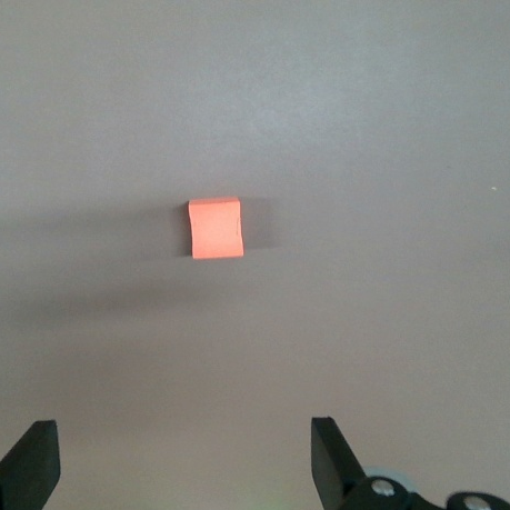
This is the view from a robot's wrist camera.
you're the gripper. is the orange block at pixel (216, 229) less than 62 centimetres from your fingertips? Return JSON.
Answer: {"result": true}
